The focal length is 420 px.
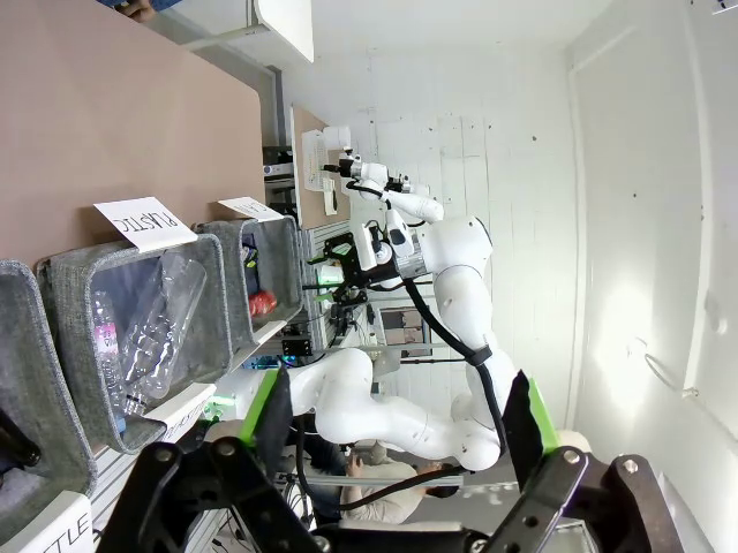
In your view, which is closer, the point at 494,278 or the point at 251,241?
the point at 251,241

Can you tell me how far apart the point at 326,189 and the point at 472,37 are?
2014 mm

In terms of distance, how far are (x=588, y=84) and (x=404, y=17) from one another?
150.8 cm

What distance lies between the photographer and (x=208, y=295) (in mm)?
616

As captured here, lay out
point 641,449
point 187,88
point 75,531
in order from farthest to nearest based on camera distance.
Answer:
point 641,449 > point 187,88 > point 75,531

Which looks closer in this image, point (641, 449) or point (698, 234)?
point (698, 234)

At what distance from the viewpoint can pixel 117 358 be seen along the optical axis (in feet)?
1.536

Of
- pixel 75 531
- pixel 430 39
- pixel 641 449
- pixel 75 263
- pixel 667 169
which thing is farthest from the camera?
pixel 430 39

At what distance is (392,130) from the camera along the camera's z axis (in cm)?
343.7

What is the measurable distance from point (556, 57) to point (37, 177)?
3835 mm

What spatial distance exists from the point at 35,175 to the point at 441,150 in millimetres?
3368

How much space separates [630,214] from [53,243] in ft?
9.337

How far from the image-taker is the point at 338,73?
338.7 centimetres

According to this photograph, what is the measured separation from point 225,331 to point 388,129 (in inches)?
124.71

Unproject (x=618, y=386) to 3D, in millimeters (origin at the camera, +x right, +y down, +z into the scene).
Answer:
(1818, 757, 2605)

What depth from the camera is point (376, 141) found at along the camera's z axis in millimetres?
3478

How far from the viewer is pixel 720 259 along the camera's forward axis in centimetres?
139.5

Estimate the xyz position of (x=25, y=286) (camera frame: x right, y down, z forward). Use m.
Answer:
(-0.290, 0.003, 0.268)

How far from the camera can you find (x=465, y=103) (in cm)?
328.3

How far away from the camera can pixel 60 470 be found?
0.301m

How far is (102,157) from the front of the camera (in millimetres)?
457

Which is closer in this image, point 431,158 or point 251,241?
point 251,241

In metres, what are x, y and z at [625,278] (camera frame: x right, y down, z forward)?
(1.741, -0.030, 2.471)
